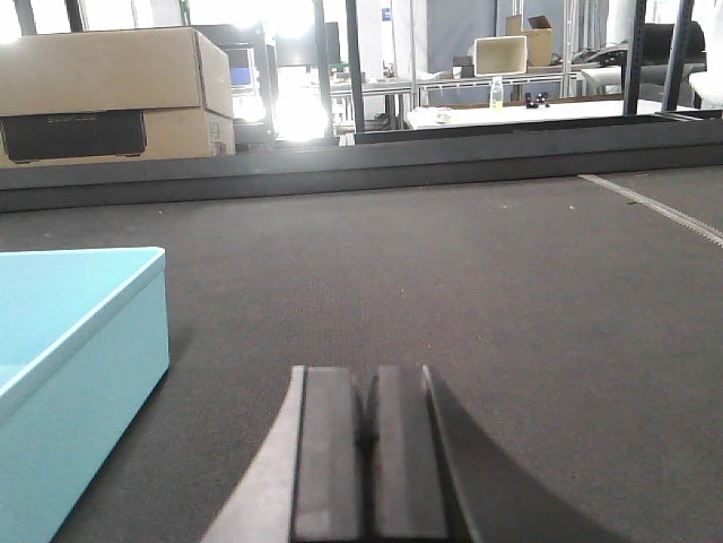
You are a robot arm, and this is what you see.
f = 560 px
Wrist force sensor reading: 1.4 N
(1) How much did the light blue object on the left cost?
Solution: The photo can't show what the light blue object cost.
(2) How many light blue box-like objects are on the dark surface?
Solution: Just one.
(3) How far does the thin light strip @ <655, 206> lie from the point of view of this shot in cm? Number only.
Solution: 79.7
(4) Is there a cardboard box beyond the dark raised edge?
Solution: Yes, there is.
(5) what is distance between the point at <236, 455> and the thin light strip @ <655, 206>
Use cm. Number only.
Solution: 69.8
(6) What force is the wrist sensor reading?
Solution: 1.4 N
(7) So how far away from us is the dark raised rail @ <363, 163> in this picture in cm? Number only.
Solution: 96.9
